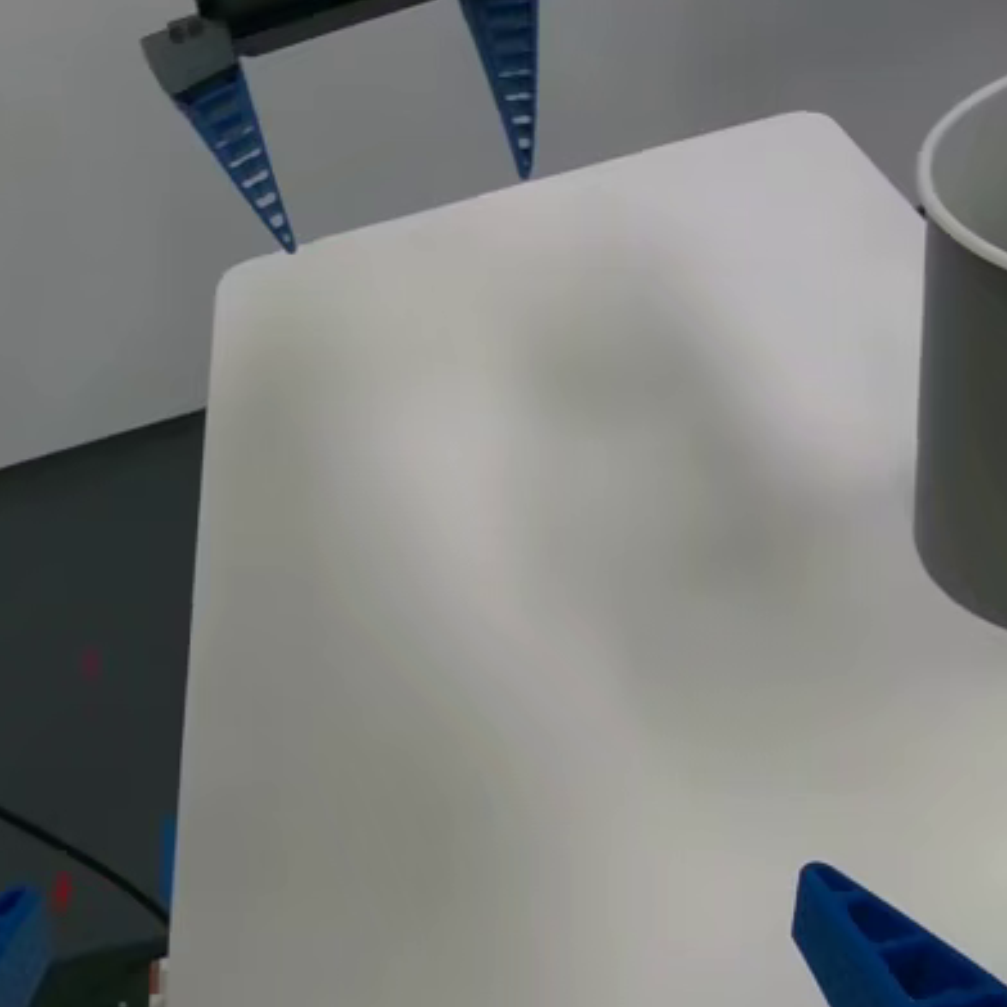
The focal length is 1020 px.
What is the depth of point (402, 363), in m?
0.830
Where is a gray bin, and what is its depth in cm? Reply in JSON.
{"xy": [990, 402], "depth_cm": 45.0}
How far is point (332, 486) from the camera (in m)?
0.744
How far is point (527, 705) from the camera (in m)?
0.585
